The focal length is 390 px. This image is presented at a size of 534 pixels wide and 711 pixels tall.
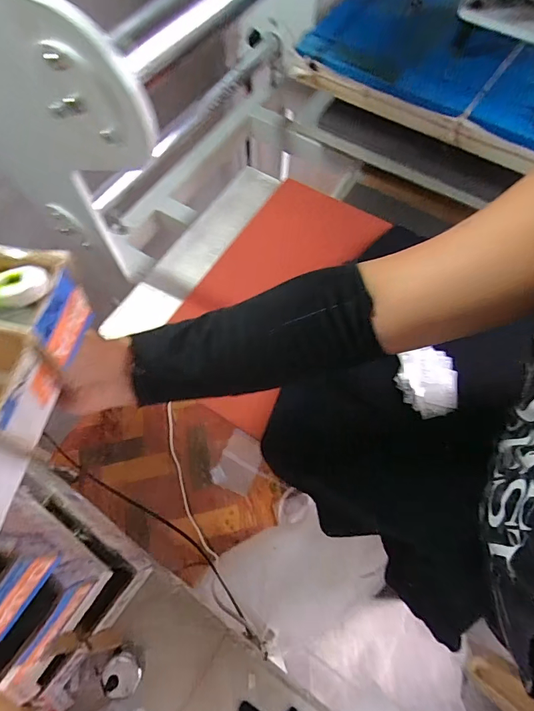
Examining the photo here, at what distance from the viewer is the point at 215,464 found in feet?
4.422

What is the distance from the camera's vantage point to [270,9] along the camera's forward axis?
2.127ft

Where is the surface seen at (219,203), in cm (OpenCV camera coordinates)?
(-8.3, -26.4, 65.8)

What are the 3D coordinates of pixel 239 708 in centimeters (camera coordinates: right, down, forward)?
(-3.4, 42.4, 50.2)

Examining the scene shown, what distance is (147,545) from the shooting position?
1.207 metres

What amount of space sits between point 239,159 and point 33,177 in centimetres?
58.3

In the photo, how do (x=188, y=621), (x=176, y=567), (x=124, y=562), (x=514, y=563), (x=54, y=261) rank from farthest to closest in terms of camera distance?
(x=176, y=567)
(x=188, y=621)
(x=124, y=562)
(x=514, y=563)
(x=54, y=261)

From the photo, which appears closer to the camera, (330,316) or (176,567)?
(330,316)

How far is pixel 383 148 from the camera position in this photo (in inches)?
26.65

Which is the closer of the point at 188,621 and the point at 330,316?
the point at 330,316

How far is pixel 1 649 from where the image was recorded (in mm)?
310

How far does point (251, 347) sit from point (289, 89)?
874 mm

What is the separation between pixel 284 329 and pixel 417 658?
1.249 meters

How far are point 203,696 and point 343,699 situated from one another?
2.673 ft

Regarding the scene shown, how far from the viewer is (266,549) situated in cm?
87.2

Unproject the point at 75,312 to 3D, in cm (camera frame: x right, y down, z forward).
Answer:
(-15.0, -3.5, 30.3)

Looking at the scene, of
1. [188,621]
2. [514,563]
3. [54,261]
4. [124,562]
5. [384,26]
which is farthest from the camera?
[384,26]

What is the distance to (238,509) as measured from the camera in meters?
1.292

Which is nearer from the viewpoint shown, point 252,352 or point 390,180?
point 252,352

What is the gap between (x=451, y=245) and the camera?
0.286m

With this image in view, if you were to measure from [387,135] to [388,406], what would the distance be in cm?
46.4

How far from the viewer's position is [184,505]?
4.285 feet

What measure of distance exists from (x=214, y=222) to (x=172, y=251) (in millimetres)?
89
